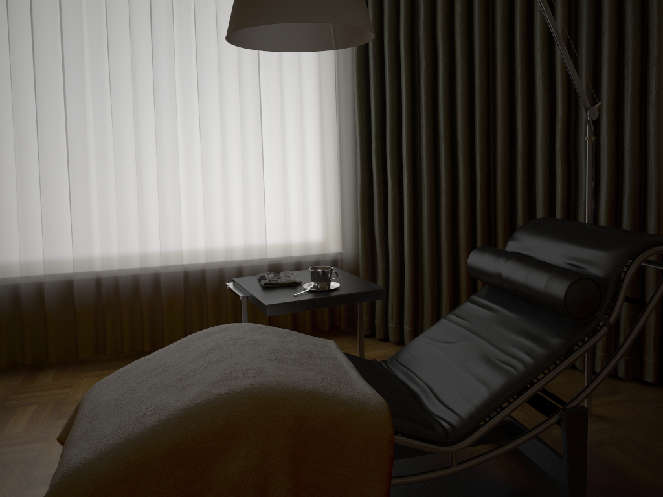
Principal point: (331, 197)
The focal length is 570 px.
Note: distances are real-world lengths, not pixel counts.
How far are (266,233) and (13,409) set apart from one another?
1.44 m

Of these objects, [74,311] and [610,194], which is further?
[74,311]

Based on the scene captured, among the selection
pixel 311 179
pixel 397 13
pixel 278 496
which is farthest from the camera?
pixel 311 179

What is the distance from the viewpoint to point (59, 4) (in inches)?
112

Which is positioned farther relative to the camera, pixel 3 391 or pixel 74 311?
pixel 74 311

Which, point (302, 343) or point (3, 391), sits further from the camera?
point (3, 391)

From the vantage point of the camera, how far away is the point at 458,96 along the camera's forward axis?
2.89 m

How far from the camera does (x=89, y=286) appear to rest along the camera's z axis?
296cm

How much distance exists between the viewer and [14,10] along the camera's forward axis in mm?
2802

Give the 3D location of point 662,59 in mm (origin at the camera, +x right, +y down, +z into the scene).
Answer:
(1410, -587, 2435)

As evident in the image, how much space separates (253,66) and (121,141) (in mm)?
801

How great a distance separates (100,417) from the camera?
4.88 ft

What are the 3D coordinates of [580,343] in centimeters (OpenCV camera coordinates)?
(116, 68, 266)

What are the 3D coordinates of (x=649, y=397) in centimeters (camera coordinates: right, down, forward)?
(133, 84, 240)

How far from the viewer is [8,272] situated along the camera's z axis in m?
2.87

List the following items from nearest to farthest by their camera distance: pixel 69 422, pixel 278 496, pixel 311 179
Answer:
pixel 278 496, pixel 69 422, pixel 311 179

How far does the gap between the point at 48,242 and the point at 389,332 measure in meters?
1.84

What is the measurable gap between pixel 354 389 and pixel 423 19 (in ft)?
6.68

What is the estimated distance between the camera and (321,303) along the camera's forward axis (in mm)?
2172

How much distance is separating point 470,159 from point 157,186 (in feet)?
5.39

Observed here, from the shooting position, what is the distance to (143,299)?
119 inches

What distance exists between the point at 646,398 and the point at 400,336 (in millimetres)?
1200

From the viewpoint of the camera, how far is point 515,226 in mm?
2930
